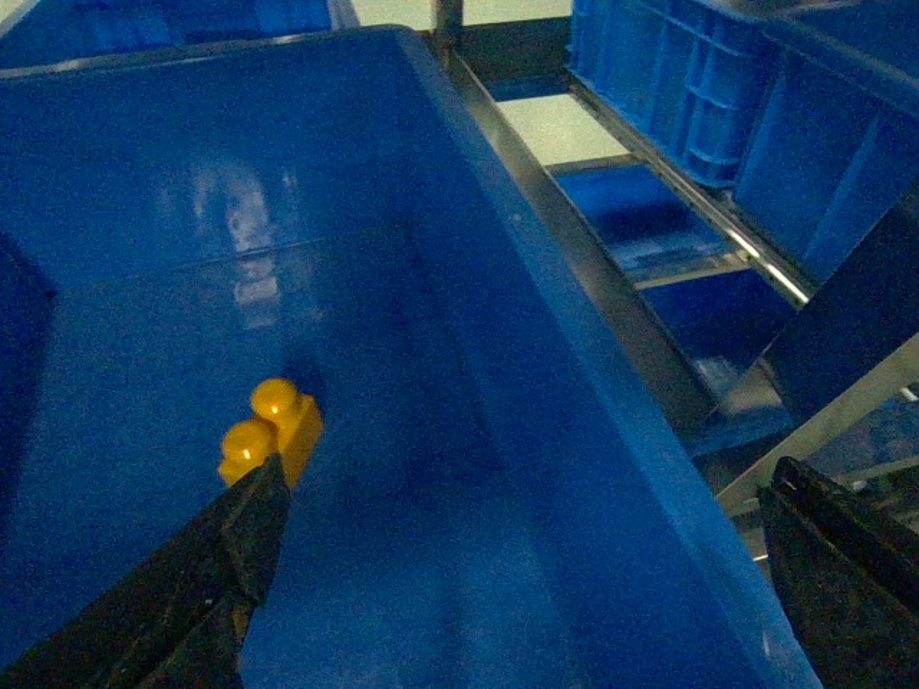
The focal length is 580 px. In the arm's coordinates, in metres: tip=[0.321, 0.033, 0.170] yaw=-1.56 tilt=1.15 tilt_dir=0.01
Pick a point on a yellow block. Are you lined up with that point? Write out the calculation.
Yellow block: at (269, 427)
Spot straight below the gripper: (492, 668)
Gap right in the picture ≈ -0.125 m
Gap up in the picture ≈ 0.122 m
Picture right, in the arm's axes = (cos(yaw), sin(yaw)) = (cos(-1.56), sin(-1.56)) = (0.011, -1.000)
Picture up, in the arm's axes = (-sin(yaw), cos(yaw)) = (1.000, 0.011)
Move = gap right × picture right + gap up × picture up = -0.125 × (0.011, -1.000) + 0.122 × (1.000, 0.011) = (0.121, 0.126) m
Goal = tip + move = (0.321, 0.033) + (0.121, 0.126) = (0.442, 0.159) m
Distance to move = √(0.121² + 0.126²) = 0.175 m
Lined up (within 0.02 m)? 0.175 ≥ 0.02, so no
